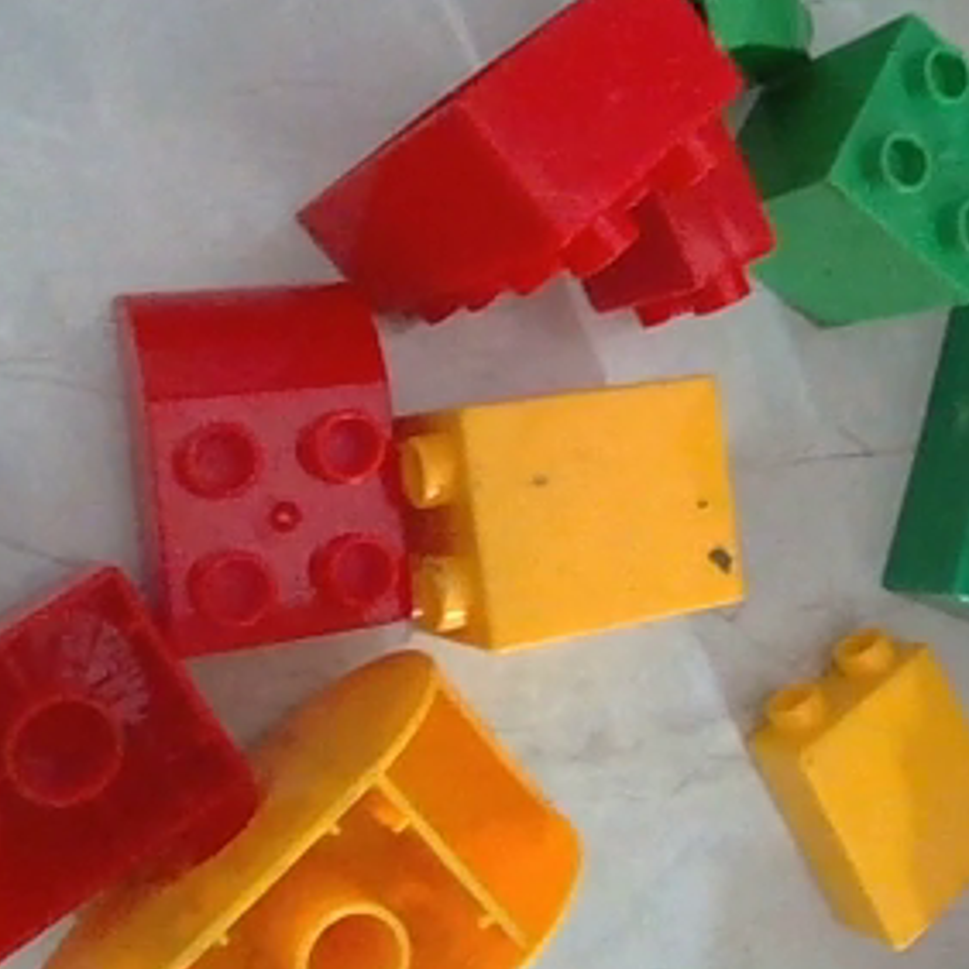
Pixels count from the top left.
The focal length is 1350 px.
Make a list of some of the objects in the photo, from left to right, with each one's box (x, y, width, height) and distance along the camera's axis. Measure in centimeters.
- red toy block: [117, 285, 295, 371], 17.0 cm
- yellow toy block: [399, 378, 347, 271], 17.6 cm
- red toy block: [584, 144, 193, 182], 18.6 cm

